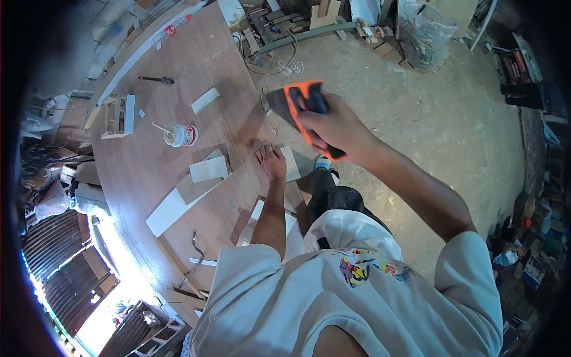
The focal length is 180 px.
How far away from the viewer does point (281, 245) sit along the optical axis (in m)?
0.389

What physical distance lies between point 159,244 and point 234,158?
0.665 m

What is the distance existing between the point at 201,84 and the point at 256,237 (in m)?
0.615

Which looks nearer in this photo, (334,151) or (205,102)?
(334,151)

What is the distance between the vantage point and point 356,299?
0.631ft

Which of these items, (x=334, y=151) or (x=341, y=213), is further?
(x=341, y=213)

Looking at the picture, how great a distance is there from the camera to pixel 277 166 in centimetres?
57.6

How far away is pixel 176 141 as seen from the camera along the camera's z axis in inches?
19.88

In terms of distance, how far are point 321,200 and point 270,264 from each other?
300 millimetres

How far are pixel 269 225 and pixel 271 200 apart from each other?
0.097m

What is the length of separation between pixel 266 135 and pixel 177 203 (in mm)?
482

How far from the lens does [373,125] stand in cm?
130.5

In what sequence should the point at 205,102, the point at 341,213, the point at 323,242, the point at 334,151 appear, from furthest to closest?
1. the point at 205,102
2. the point at 341,213
3. the point at 323,242
4. the point at 334,151

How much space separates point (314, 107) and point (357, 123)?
62mm

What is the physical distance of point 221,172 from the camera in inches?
23.89

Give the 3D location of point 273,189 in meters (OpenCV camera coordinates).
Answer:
(-0.065, 0.013, 0.538)

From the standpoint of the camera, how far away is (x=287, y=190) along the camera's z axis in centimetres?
65.8

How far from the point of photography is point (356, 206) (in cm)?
53.3

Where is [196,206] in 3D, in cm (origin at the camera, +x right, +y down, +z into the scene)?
(-41.4, 9.1, 68.3)

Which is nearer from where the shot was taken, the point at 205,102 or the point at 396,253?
the point at 396,253

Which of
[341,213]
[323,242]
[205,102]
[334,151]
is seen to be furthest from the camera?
[205,102]

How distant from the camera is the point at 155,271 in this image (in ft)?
2.607

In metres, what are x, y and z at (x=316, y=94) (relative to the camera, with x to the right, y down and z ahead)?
(0.029, -0.123, 0.226)
